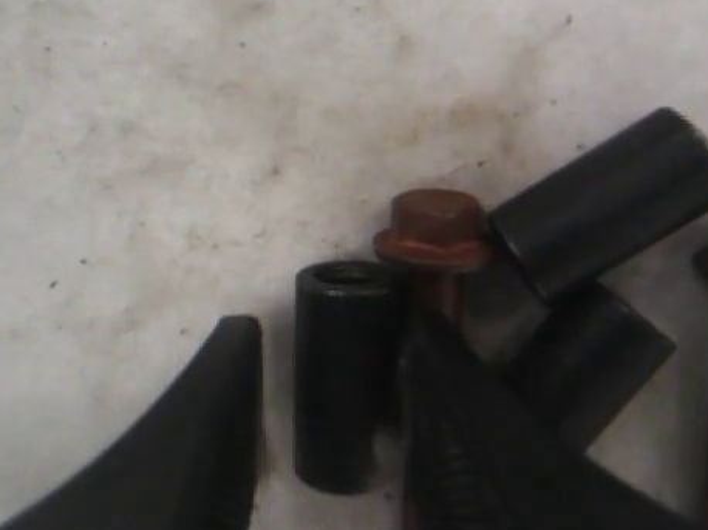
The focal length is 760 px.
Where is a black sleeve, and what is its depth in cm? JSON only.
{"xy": [347, 402], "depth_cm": 11.8}
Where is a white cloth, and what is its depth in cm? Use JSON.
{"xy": [71, 54], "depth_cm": 12.7}
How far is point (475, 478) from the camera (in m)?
0.076
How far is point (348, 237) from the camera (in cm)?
13.1
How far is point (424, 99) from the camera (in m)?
0.128
